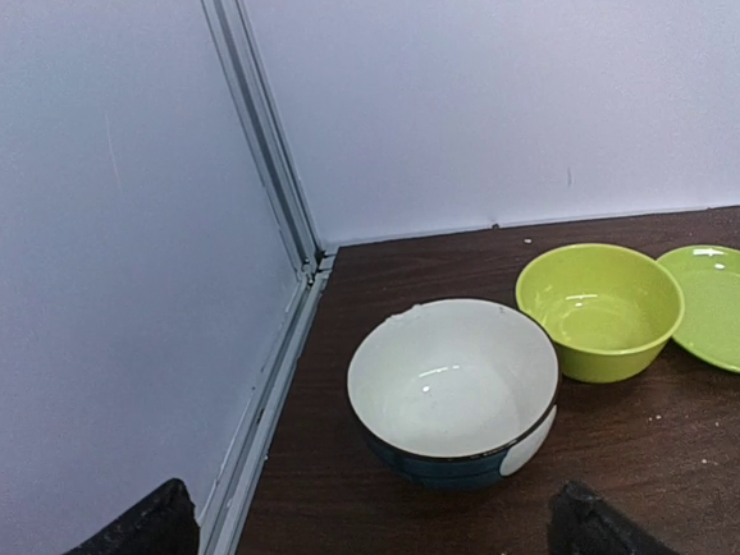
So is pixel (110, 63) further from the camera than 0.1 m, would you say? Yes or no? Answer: Yes.
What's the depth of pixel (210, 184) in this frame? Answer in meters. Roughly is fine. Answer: About 0.36 m.
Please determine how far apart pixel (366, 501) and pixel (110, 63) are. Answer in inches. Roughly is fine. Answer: About 13 in.
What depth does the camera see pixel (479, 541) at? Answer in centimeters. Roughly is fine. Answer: About 19 cm.
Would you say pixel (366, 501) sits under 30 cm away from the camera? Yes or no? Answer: Yes.
